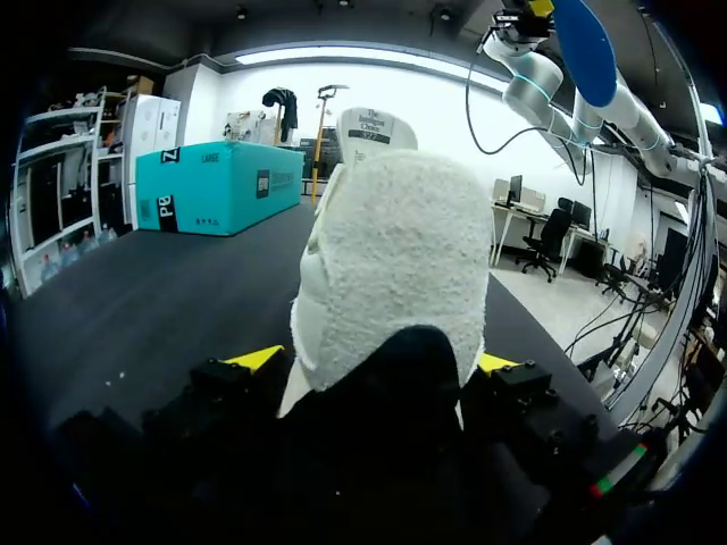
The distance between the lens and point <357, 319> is 0.06 m.
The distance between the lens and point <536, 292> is 2.12 m.
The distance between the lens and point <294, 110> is 2.11 m.
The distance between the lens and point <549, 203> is 2.97 m.
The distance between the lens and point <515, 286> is 2.19 m.
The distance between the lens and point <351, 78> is 2.46 m.
